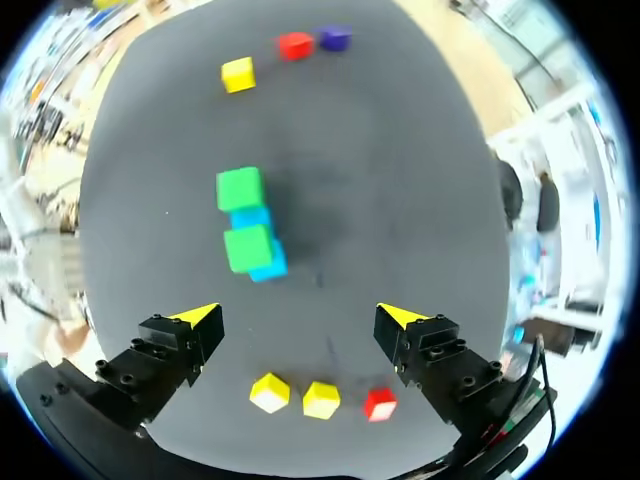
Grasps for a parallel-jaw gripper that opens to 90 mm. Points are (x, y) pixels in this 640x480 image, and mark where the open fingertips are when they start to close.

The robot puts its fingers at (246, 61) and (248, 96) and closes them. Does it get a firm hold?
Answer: Yes

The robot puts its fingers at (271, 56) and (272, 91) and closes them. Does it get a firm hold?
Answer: No

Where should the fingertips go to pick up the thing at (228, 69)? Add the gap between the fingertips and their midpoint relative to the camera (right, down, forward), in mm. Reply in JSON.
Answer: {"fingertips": [[219, 85], [262, 74]], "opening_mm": 56, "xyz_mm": [-81, -192, 203]}

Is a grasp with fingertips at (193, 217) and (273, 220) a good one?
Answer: No

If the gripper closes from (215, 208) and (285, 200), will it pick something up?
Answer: Yes

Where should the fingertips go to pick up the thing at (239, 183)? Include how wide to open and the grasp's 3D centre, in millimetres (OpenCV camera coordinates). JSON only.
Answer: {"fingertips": [[210, 195], [292, 198]], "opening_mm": 75, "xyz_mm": [-49, -32, 177]}

